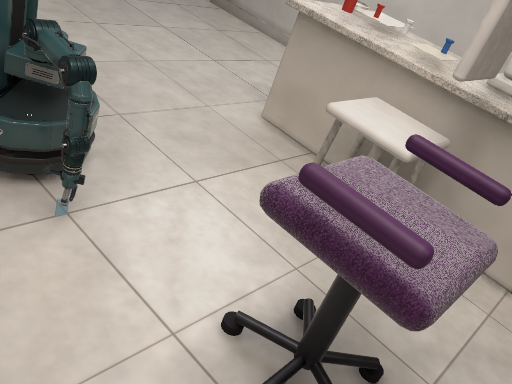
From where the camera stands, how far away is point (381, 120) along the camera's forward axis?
2.058 metres

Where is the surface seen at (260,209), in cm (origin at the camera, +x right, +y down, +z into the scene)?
(1.9, 7.5, 211.0)

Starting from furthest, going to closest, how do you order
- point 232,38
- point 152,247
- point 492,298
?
point 232,38 → point 492,298 → point 152,247

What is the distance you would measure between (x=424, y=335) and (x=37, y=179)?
1518mm

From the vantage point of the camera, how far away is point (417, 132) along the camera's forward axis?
2083 millimetres

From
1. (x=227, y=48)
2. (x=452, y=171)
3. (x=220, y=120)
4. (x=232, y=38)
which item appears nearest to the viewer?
(x=452, y=171)

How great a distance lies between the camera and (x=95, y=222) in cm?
169.7

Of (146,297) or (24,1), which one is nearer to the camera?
(146,297)

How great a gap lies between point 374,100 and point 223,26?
8.403 feet

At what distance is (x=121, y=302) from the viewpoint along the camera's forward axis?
56.89 inches

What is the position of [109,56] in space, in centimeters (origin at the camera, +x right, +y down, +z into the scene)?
(-89.2, -82.5, 297.6)

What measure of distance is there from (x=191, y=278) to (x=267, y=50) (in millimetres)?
3050

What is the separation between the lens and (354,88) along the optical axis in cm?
250.3

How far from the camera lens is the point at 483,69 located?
1.780 meters

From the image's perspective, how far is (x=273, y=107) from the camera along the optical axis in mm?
2870

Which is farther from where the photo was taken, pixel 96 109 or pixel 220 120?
pixel 220 120

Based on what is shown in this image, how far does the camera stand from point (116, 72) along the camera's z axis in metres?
2.812

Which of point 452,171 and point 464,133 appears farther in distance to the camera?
point 464,133

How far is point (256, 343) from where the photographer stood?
4.867 ft

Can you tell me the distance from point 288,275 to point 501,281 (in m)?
1.079

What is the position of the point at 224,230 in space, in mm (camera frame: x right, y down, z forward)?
(-122, 150, 1901)

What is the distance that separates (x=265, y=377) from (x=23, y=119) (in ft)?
3.737

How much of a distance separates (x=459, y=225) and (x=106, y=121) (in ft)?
5.524
